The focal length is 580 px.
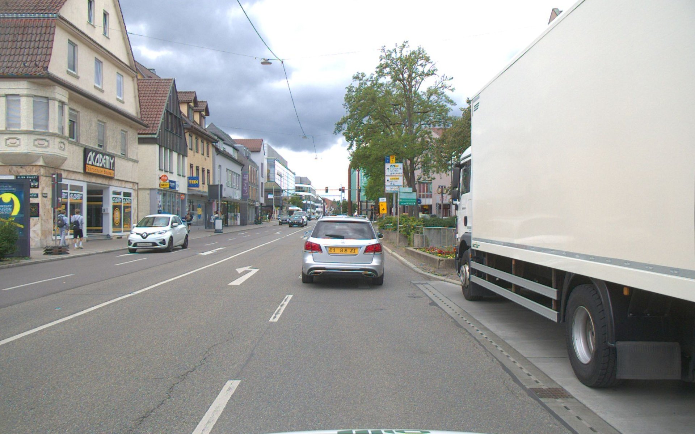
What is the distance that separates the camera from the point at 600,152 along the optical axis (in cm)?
514

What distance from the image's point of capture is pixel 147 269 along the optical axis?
52.4 feet

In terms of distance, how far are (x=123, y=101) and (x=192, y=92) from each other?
18.8 meters

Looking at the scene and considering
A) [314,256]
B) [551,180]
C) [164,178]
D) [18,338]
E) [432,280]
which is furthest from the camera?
[164,178]

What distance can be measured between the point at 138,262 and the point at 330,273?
9722mm

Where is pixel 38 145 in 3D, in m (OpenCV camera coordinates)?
(-13.77, -2.83, 25.62)

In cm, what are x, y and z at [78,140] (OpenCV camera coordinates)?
(-1394, -354, 2968)

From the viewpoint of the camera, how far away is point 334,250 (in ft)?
39.2

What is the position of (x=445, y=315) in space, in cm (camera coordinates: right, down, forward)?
(145, 153, 924)

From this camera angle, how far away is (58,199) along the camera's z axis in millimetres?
27234

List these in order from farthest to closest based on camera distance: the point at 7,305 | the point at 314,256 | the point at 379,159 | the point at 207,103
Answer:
1. the point at 207,103
2. the point at 379,159
3. the point at 314,256
4. the point at 7,305

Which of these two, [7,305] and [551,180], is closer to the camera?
[551,180]

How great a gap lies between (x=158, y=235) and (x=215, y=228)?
29.3 metres

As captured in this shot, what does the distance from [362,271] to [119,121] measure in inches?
1091

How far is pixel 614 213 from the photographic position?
15.8ft

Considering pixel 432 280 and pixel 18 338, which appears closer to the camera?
pixel 18 338

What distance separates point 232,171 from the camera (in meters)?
72.5

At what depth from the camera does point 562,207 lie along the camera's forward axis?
5.99 metres

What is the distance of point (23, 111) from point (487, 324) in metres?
24.1

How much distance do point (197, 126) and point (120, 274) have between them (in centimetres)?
4314

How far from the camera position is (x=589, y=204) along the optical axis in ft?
17.5

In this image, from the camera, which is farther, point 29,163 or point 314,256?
point 29,163

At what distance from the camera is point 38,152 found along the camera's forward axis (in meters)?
25.6
